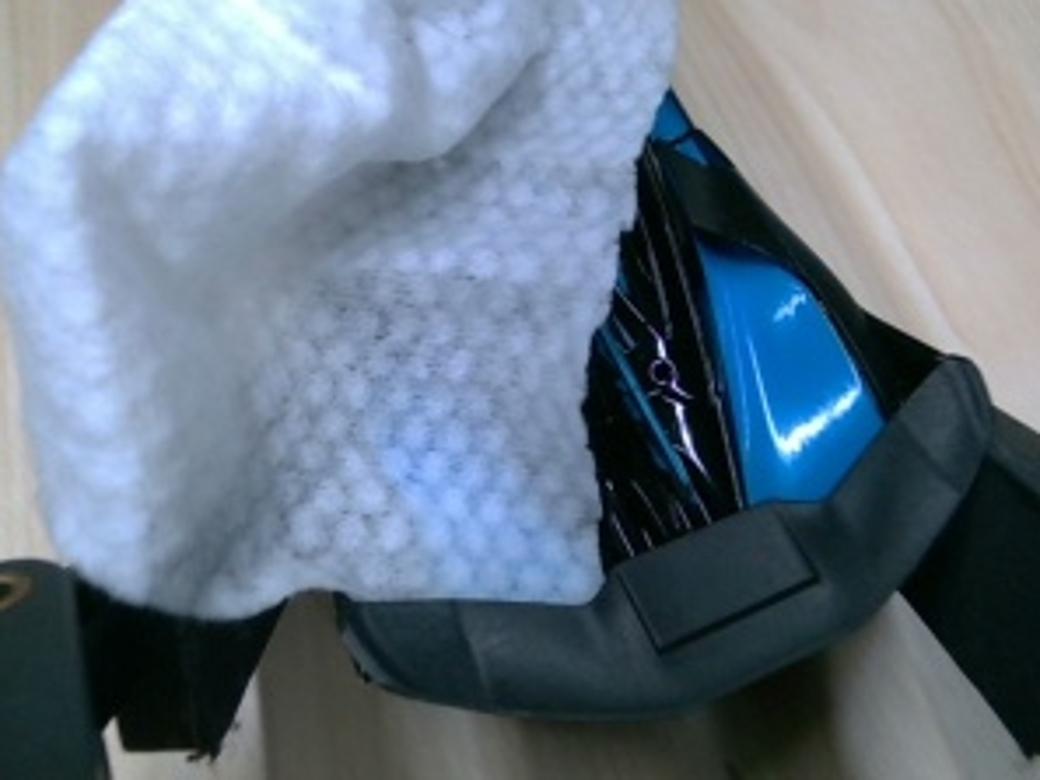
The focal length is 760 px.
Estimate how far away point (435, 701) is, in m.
0.061
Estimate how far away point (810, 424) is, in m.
0.073
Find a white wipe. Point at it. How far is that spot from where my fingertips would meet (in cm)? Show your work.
Where the fingertips would meet: pixel (574, 404), depth: about 11.2 cm
White wipe: pixel (316, 187), depth: about 6.2 cm
Forward = object depth - fingertip depth = 6.2 - 11.2 = -5.0 cm
Right of the fingertips: about -2.5 cm
Down from the fingertips: about -2.1 cm
Distance = sqrt(forward^2 + right^2 + down^2) = sqrt((-5.0)^2 + (-2.5)^2 + (-2.1)^2) = 6.0 cm
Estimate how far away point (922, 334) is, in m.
0.118
